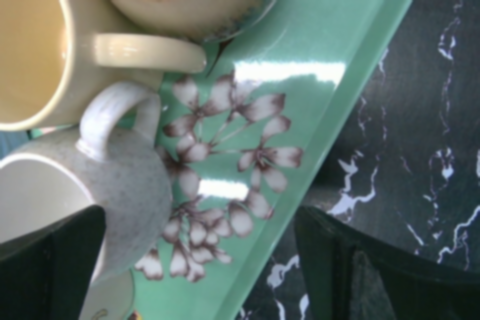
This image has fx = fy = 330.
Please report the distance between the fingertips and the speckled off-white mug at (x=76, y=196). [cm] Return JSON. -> {"answer_cm": 11.7}
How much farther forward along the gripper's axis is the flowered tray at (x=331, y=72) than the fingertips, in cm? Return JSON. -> {"answer_cm": 8.9}
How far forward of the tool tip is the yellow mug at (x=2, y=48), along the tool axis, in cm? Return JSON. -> {"answer_cm": 8.9}
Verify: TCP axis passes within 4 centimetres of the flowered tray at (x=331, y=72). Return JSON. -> {"answer": false}
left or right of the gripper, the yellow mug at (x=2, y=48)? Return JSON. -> {"answer": "left"}
